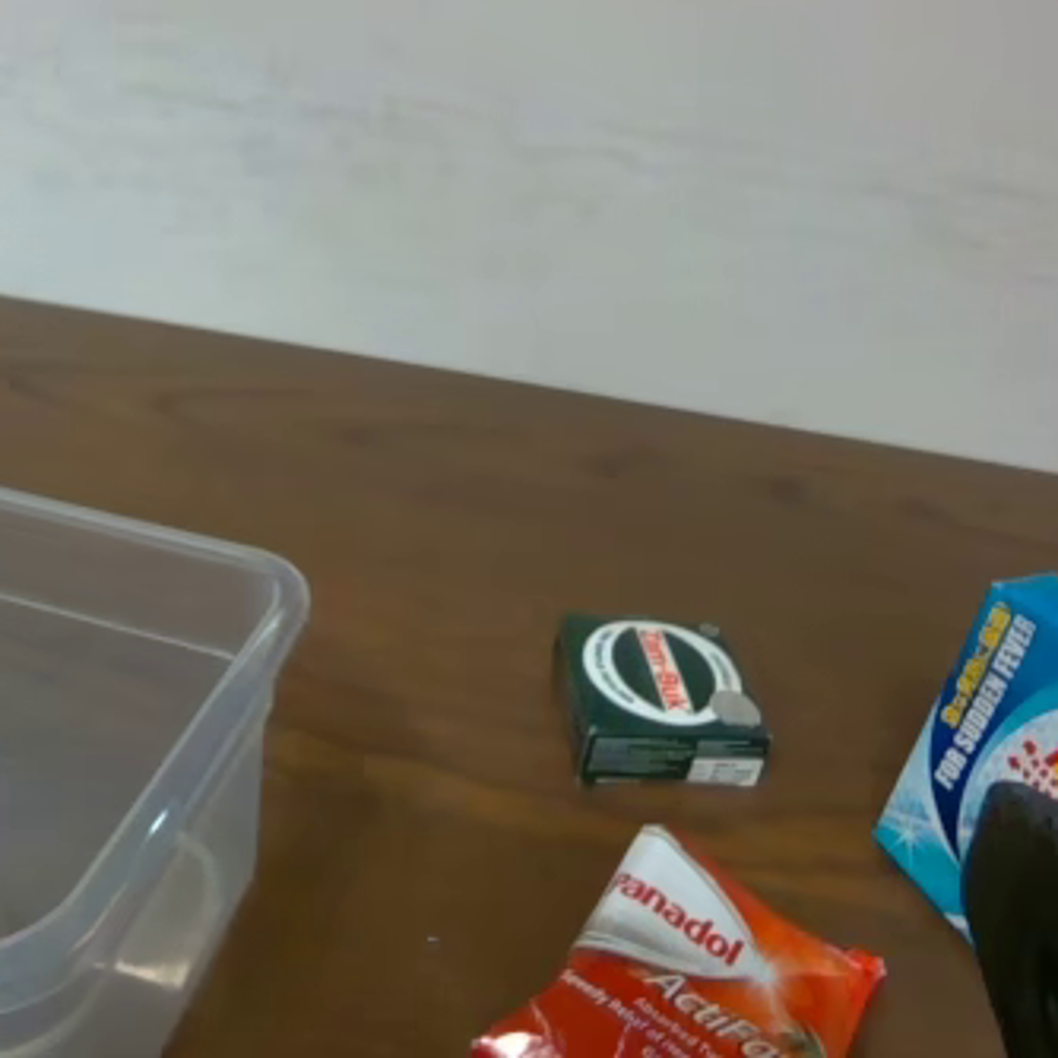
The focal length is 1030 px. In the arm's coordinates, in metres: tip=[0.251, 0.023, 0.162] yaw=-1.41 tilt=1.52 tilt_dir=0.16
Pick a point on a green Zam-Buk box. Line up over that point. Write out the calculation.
Green Zam-Buk box: pixel (666, 720)
Where the gripper would land: below the picture
Gap right in the picture ≈ 0.075 m
Gap up in the picture ≈ 0.194 m
Picture right, in the arm's axes = (cos(yaw), sin(yaw)) = (cos(-1.41), sin(-1.41)) = (0.160, -0.987)
Picture up, in the arm's axes = (-sin(yaw), cos(yaw)) = (0.987, 0.160)
Move = gap right × picture right + gap up × picture up = 0.075 × (0.160, -0.987) + 0.194 × (0.987, 0.160) = (0.203, -0.043) m
Goal = tip + move = (0.251, 0.023) + (0.203, -0.043) = (0.454, -0.020) m
Distance to move = √(0.203² + (-0.043)²) = 0.208 m
Lined up before moving (within 0.02 m)? 0.208 ≥ 0.02, so no
